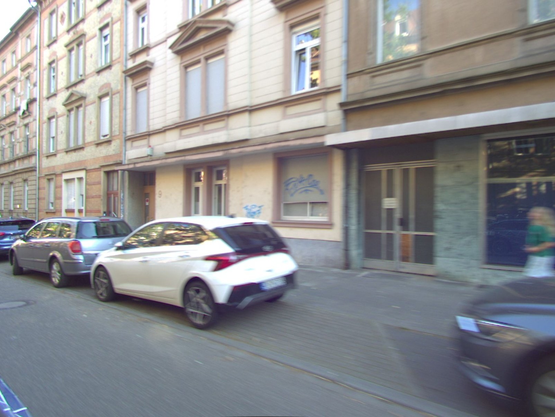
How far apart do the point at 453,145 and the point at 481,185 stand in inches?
38.5

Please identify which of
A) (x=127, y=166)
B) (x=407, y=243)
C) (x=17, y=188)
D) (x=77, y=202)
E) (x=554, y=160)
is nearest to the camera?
(x=407, y=243)

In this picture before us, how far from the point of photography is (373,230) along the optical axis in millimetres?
8870

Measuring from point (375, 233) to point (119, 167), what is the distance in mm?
11295

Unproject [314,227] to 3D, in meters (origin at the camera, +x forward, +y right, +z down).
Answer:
(9.48, 1.00, 0.50)

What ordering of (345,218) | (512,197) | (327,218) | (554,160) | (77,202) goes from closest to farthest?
(512,197) → (345,218) → (327,218) → (554,160) → (77,202)

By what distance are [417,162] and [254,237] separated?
5157 millimetres

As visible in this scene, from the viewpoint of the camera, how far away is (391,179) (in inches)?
340

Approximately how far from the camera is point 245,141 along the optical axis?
36.4 feet

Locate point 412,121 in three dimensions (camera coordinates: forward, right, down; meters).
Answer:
(7.30, 2.82, -1.75)

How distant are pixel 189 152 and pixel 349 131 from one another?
6.38 m

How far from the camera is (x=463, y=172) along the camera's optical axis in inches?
288

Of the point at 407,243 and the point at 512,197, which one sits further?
the point at 407,243

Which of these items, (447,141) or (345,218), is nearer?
(447,141)

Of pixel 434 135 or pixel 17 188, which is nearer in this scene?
pixel 434 135

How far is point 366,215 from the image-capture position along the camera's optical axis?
29.4 feet

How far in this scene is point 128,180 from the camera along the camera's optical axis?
15.5 meters

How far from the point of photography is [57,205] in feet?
66.6

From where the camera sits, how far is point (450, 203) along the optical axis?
749 centimetres

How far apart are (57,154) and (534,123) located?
22.9 metres

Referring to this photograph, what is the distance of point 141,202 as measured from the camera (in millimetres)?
16022

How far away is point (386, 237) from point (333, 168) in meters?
2.17

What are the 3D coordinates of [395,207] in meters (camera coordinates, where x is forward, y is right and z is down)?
(8.50, 2.86, -0.01)
